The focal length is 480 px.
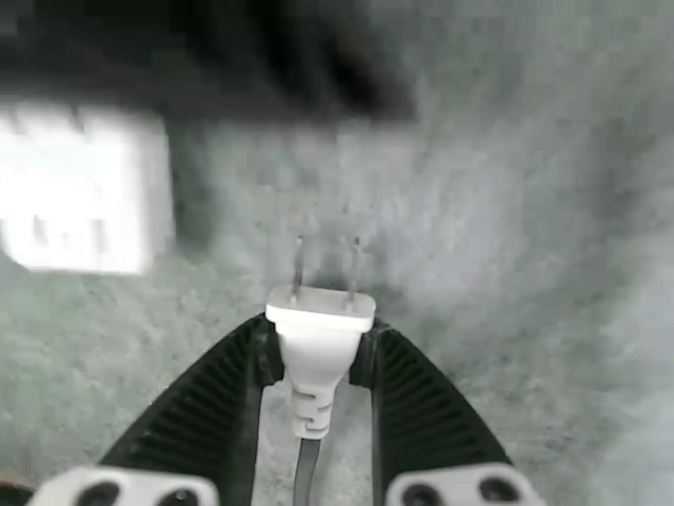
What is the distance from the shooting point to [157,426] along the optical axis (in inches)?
3.42

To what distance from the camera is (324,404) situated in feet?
0.422

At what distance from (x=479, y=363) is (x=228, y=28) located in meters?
0.119

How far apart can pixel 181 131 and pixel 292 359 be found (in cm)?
6.4

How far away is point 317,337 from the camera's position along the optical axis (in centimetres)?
12.0

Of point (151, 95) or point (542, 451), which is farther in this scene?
point (542, 451)

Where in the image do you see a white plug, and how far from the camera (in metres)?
(316, 316), 0.117 metres

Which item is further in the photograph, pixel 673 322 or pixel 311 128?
pixel 673 322

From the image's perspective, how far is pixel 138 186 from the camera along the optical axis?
0.105m

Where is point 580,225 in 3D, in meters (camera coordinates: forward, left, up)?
(0.133, -0.069, 0.007)

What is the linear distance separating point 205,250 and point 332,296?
0.127 ft

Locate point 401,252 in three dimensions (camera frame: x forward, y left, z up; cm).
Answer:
(13.5, -2.0, -0.1)

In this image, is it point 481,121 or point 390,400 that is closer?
point 390,400

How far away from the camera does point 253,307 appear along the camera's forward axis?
14.1 centimetres

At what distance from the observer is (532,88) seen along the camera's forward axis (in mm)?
118

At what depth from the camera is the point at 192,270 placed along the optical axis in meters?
0.136

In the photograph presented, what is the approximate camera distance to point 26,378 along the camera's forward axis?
0.150 metres

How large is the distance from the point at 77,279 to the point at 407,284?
94 millimetres
